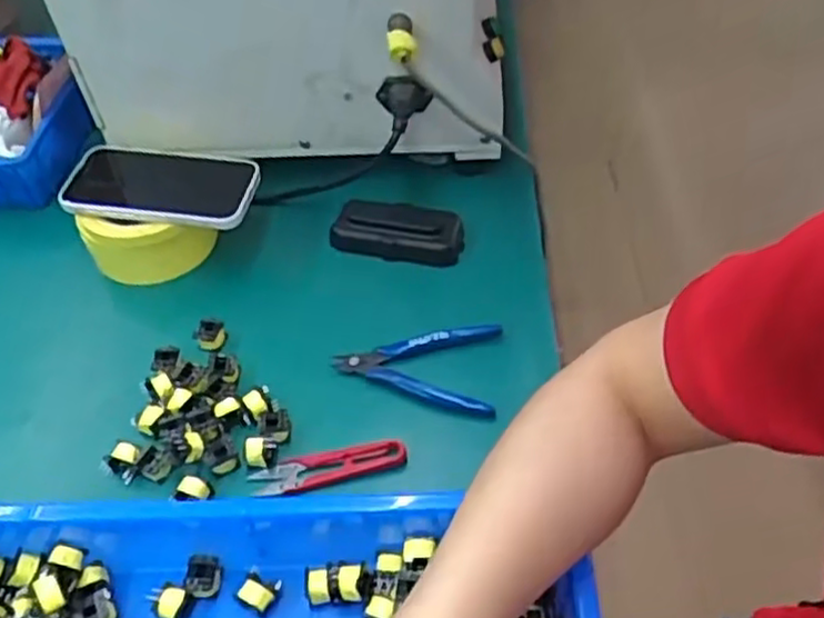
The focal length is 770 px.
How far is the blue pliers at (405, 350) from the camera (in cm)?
56.8
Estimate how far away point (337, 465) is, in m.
0.505
